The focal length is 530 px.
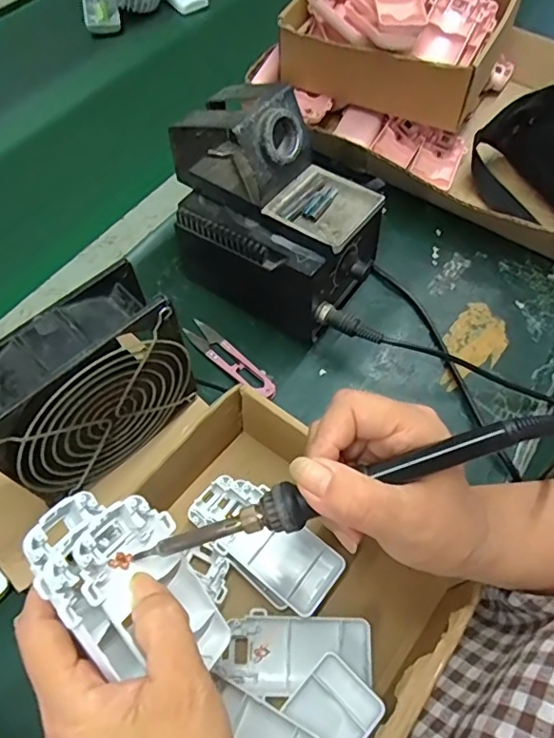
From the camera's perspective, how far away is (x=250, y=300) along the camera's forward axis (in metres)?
0.484

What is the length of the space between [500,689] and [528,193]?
1.597 feet

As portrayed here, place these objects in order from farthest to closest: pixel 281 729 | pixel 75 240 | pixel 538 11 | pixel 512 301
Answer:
pixel 538 11, pixel 75 240, pixel 512 301, pixel 281 729

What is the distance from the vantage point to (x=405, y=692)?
284 mm

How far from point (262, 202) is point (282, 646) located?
1.027 feet

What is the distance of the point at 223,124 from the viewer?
1.233ft

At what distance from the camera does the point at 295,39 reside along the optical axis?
550mm

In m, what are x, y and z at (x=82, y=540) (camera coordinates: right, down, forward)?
(-0.086, 0.076, 0.234)

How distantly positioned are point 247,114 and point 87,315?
0.197m

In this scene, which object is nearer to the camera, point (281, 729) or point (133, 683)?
point (133, 683)

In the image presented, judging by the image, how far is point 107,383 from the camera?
28.5 cm

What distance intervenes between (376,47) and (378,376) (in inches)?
12.59

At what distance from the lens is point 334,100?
0.597m

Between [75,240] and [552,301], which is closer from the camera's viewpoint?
[552,301]

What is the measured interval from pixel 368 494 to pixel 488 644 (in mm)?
182

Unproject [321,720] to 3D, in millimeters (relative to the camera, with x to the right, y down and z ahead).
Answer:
(27, 211, 319)

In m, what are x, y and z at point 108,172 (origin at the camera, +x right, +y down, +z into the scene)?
(-0.266, -0.310, 0.836)

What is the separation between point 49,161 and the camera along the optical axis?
2.631 feet

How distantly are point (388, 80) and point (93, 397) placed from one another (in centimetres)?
45.4

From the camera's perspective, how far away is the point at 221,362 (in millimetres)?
455

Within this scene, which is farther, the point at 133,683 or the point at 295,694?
the point at 295,694

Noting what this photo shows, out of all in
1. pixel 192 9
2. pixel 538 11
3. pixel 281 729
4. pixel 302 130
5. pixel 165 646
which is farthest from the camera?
pixel 538 11

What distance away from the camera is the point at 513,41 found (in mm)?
645
